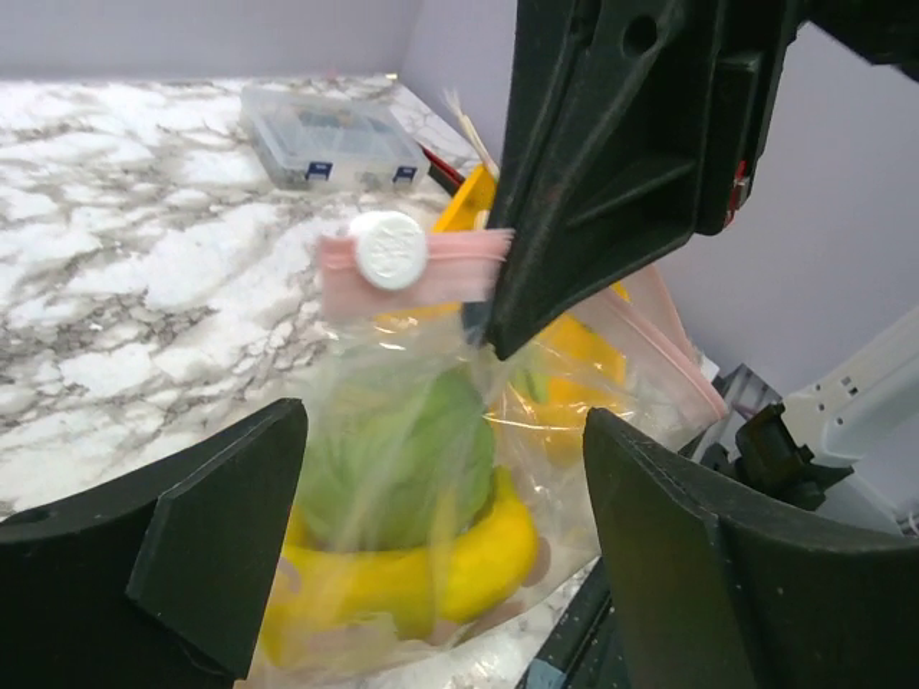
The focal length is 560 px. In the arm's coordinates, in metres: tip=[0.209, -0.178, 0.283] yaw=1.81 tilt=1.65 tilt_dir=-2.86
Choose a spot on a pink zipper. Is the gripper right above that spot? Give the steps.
Pink zipper: at (464, 259)
Where the gripper would land: (255, 682)
Offset right in the image ≈ -0.011 m (as if seen from straight overhead; perspective puts the point's pixel right of the landing spot)
Offset up in the image ≈ 0.017 m
Image right, in the arm's axes = (cos(yaw), sin(yaw)) = (cos(1.81), sin(1.81)) = (-0.237, 0.972)
Image up, in the arm's axes = (-sin(yaw), cos(yaw)) = (-0.972, -0.237)
Move = offset right × image right + offset up × image up = -0.011 × (-0.237, 0.972) + 0.017 × (-0.972, -0.237) = (-0.014, -0.015) m
Goal = tip + move = (0.209, -0.178) + (-0.014, -0.015) = (0.195, -0.193) m
Distance to move = √((-0.014)² + (-0.015)²) = 0.021 m
Lined up (within 0.02 m)? 0.021 ≥ 0.02, so no
